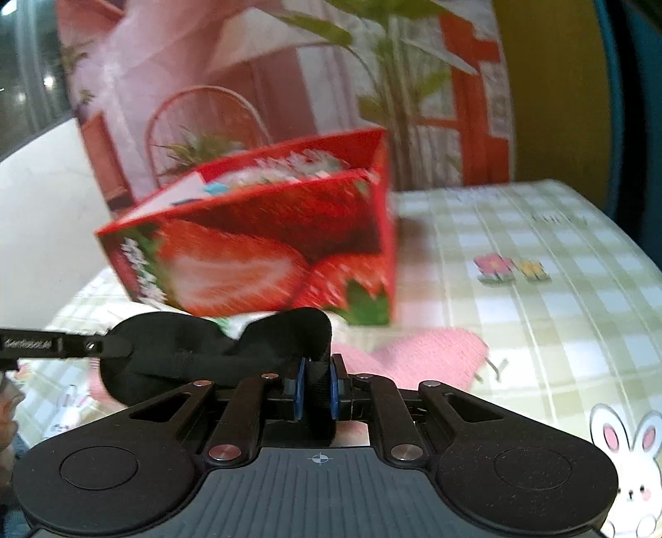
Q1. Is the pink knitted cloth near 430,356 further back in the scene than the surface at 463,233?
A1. no

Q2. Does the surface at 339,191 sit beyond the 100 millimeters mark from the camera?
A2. yes

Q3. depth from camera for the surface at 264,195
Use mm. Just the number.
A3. 207

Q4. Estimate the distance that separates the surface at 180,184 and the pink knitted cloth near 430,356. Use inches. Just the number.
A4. 16.4

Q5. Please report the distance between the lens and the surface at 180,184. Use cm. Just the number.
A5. 42.1

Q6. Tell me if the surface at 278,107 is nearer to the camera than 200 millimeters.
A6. no

